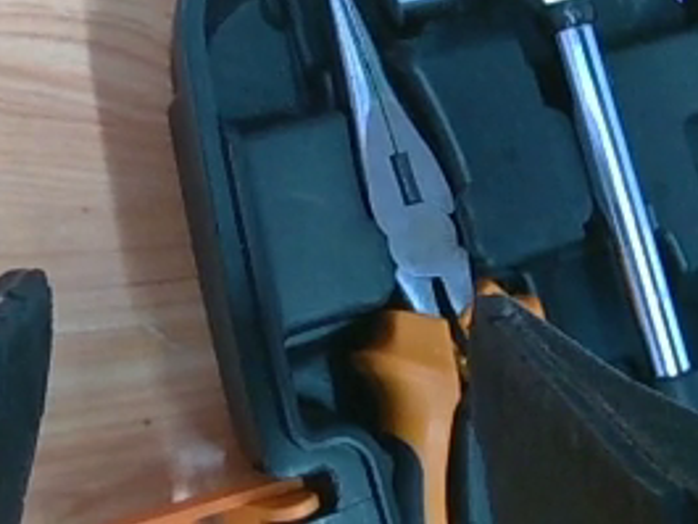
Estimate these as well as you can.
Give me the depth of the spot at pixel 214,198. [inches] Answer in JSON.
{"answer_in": 7.3}
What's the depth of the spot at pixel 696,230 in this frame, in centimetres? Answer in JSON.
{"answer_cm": 23.3}
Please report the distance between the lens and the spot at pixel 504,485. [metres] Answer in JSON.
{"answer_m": 0.130}
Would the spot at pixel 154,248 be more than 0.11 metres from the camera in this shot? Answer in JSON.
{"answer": true}
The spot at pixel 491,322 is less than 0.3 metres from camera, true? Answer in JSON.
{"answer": true}
